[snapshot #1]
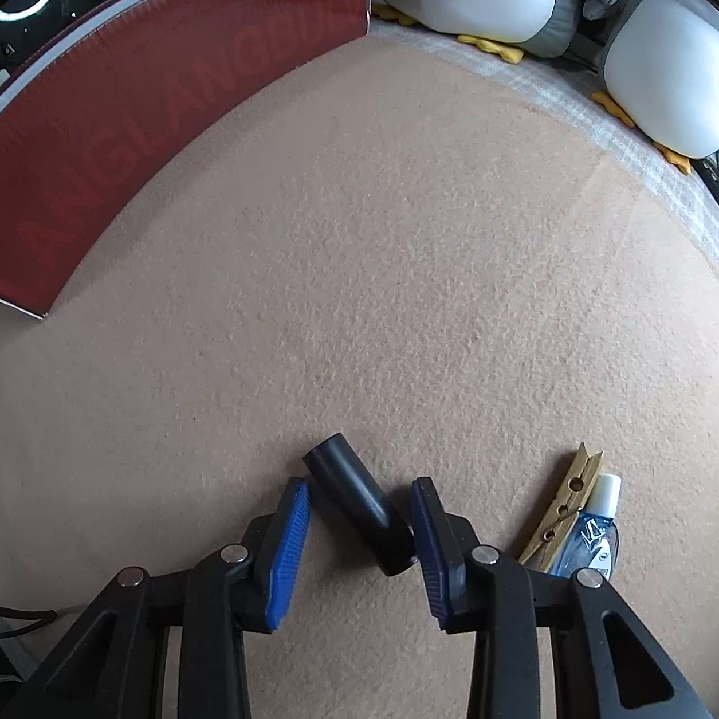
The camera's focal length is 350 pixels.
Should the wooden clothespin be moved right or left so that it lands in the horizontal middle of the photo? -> left
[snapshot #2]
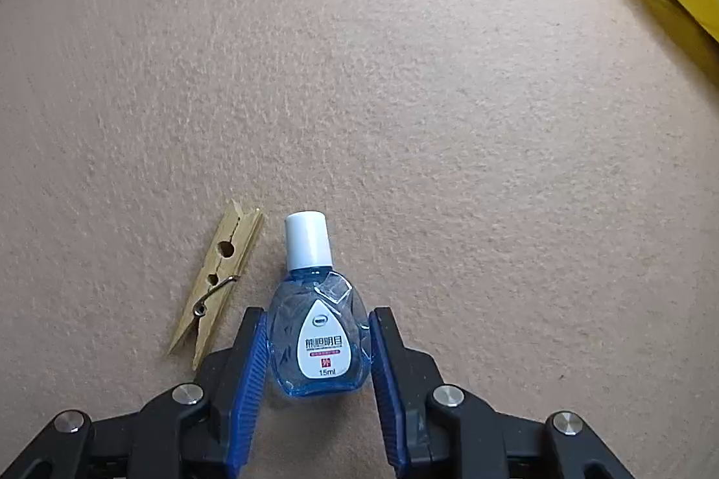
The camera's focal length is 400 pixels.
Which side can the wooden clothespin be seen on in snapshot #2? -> left
